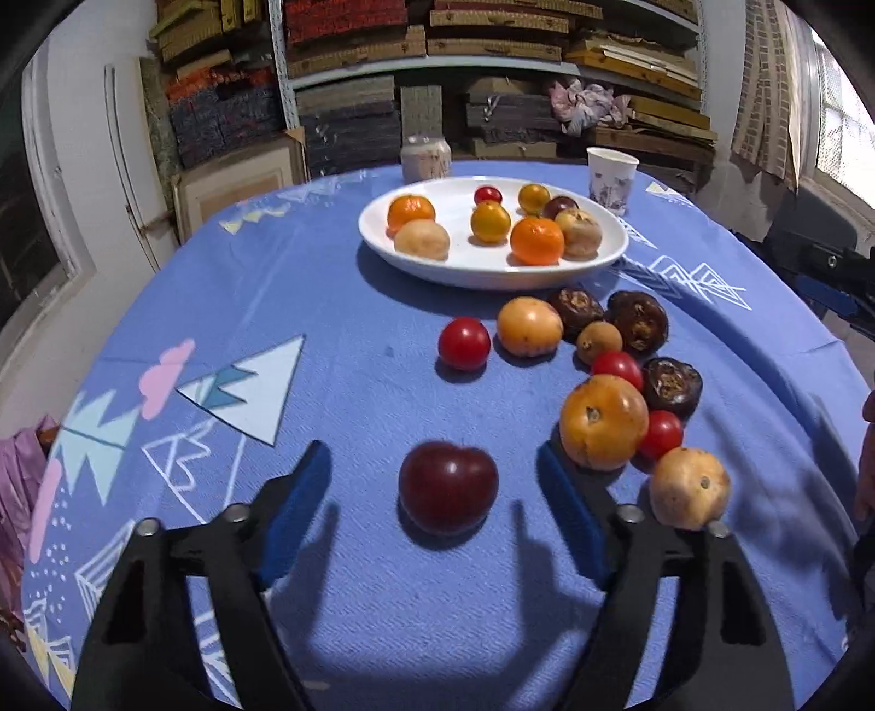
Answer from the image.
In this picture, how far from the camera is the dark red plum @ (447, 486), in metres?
0.113 metres.
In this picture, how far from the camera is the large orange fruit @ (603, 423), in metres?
0.131 metres.
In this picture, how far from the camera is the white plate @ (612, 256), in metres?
0.219 metres.
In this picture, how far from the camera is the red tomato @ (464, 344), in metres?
0.183 metres.
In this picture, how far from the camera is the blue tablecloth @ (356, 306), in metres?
0.255 metres.
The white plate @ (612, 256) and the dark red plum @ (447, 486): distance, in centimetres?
20.8 centimetres.
